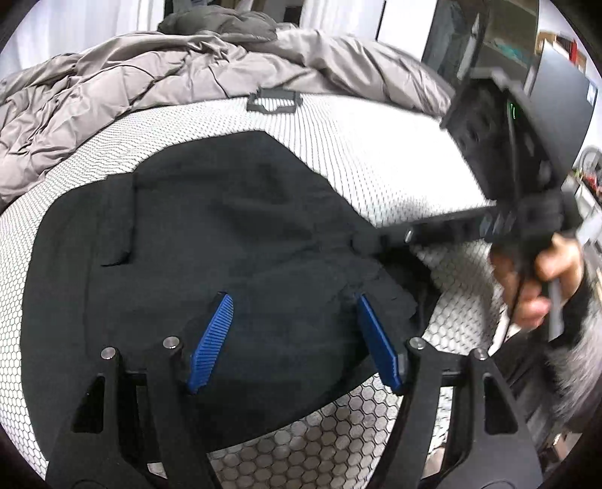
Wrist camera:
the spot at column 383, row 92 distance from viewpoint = 21.2 inches
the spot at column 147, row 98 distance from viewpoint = 13.8 inches
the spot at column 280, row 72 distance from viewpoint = 17.3 inches
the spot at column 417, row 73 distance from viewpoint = 18.7 inches
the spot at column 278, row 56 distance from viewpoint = 17.3 inches
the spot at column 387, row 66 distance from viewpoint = 18.9 inches
